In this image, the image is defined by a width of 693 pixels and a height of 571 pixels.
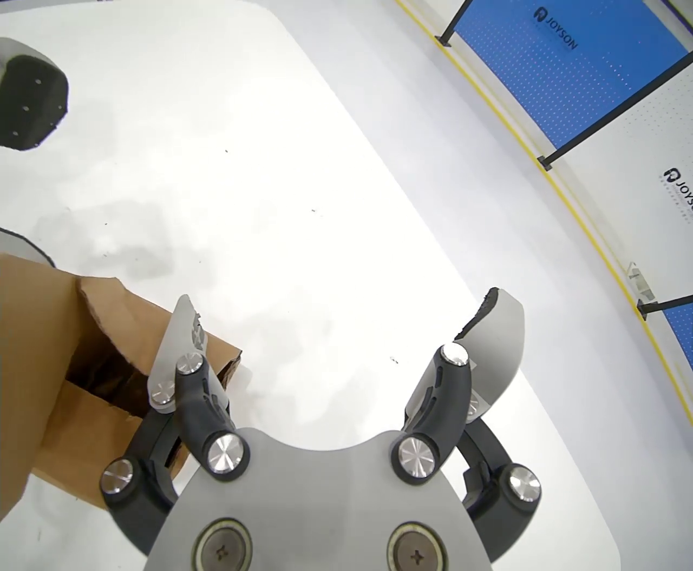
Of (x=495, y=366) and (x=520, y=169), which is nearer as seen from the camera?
(x=495, y=366)

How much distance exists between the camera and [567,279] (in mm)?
1529

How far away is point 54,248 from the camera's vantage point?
0.195 meters

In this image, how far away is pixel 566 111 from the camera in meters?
1.675

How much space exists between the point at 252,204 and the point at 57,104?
0.487ft

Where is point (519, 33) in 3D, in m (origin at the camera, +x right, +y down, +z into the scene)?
(1.396, -1.796, 1.641)

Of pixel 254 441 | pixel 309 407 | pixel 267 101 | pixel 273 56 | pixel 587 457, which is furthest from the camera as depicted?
pixel 587 457

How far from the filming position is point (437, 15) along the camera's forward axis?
2.009 meters

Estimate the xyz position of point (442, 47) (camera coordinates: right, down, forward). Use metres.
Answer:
(0.972, -1.967, 2.018)

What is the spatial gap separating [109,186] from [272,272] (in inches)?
6.29

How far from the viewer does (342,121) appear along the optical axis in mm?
345

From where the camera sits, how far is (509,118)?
1969 mm

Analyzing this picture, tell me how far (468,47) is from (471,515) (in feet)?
9.729

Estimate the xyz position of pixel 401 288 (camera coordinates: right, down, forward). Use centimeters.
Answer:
(8.0, 0.9, 28.6)

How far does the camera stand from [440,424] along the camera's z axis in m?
0.063

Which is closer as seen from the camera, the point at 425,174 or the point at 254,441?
the point at 254,441

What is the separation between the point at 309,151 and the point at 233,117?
0.301 ft

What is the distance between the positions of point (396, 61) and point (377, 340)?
2.179m

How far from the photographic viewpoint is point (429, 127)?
1553mm

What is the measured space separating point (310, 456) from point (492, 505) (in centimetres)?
4.9

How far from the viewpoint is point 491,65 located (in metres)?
1.882

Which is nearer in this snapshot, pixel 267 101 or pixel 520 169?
pixel 267 101

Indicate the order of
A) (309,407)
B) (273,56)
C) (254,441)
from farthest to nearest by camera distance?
(273,56)
(309,407)
(254,441)
